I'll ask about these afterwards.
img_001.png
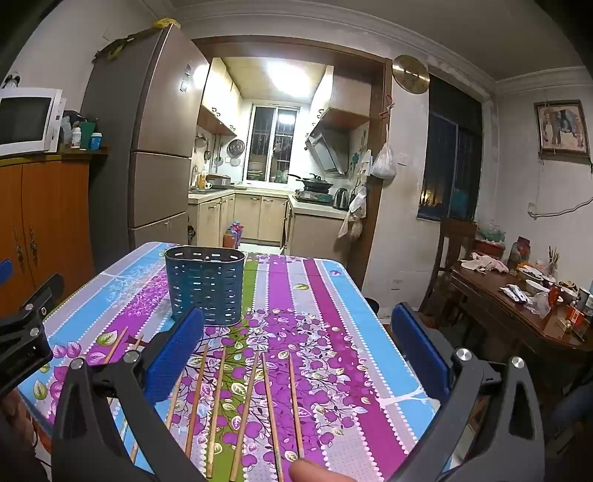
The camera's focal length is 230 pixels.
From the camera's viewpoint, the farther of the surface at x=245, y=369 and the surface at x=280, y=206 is the surface at x=280, y=206.
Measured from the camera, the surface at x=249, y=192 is 320 cm away.
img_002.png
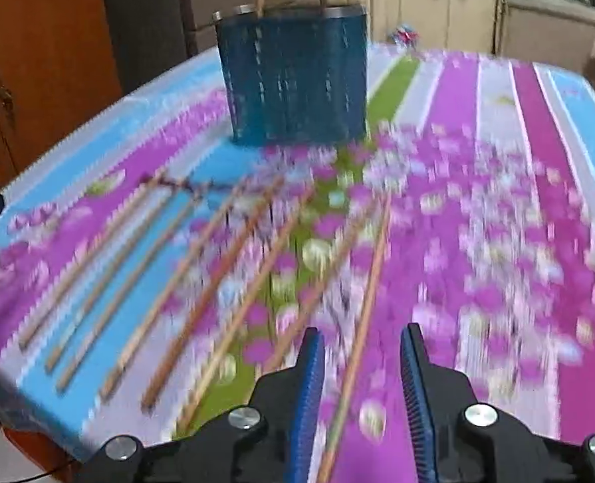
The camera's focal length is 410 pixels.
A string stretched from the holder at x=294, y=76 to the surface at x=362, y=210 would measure 15 cm.
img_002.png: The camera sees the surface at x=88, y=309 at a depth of 28 cm.
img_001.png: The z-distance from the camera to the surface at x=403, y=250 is 168 cm.
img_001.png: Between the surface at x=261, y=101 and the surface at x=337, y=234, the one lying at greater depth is the surface at x=261, y=101.
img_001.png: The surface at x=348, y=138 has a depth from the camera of 227 cm.
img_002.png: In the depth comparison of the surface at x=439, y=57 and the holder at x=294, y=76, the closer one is the holder at x=294, y=76.
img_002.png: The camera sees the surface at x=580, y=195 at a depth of 31 cm.
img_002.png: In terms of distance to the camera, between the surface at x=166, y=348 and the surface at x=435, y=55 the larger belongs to the surface at x=435, y=55.
